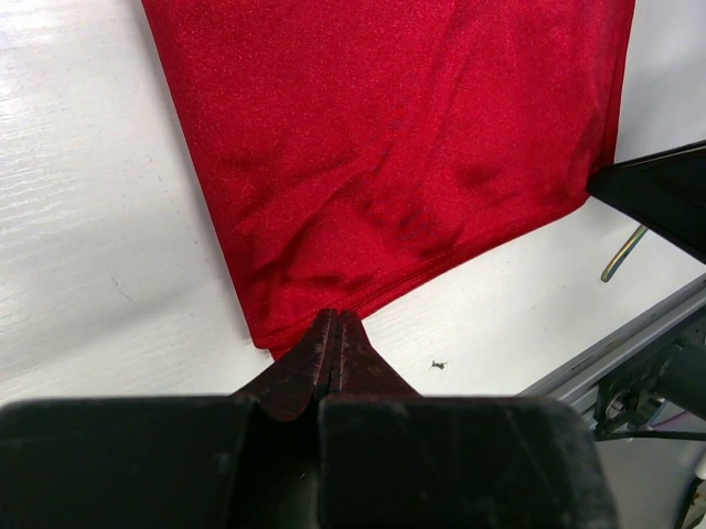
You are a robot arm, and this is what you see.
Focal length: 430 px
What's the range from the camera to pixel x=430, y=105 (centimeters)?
18.9 centimeters
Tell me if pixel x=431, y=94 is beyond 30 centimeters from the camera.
no
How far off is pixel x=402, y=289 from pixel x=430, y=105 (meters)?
0.087 meters
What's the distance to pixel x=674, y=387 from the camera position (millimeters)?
413 millimeters
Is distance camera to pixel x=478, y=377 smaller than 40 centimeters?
yes
